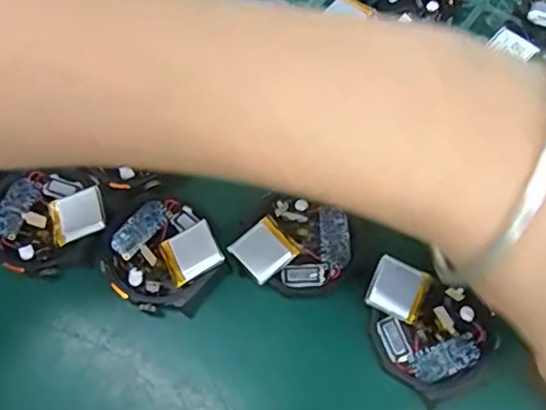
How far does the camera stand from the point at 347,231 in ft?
0.807

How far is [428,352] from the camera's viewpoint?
0.748 feet

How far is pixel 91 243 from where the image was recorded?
0.248 meters

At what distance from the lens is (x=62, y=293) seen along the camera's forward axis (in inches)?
13.19

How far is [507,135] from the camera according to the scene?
12.6cm

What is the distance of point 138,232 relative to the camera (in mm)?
250

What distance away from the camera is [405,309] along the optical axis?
0.230 metres

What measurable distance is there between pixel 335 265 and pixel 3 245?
5.67 inches

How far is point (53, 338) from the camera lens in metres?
0.342

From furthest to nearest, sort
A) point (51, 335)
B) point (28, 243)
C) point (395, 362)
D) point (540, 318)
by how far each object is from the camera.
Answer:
point (51, 335) > point (28, 243) > point (395, 362) > point (540, 318)

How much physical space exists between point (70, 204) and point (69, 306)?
0.110 metres

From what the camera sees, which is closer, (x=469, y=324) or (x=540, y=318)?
(x=540, y=318)

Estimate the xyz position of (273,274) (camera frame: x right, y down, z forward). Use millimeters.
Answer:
(0, 29, 238)

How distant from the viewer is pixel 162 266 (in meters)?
0.244

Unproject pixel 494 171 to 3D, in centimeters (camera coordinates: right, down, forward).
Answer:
(4.8, -0.7, 12.4)

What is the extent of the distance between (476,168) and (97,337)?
0.929 feet

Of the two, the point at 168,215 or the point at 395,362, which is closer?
the point at 395,362

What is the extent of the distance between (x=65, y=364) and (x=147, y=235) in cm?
14.6

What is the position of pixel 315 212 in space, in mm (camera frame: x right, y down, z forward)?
(19, 3, 254)

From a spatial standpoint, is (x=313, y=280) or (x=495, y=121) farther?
(x=313, y=280)

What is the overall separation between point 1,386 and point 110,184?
16.4 cm

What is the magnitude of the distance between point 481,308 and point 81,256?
169 mm

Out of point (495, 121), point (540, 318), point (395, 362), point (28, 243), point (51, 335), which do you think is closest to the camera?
point (495, 121)
